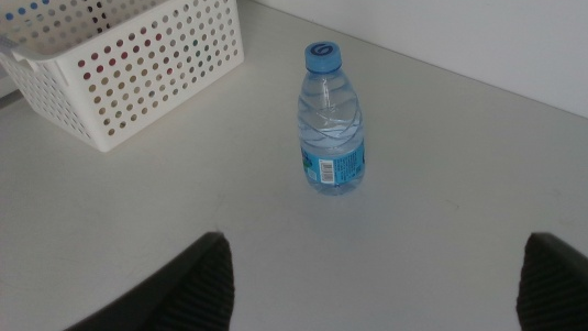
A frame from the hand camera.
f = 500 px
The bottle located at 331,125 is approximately 6.3 centimetres in width.
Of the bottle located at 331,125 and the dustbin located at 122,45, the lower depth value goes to the bottle.
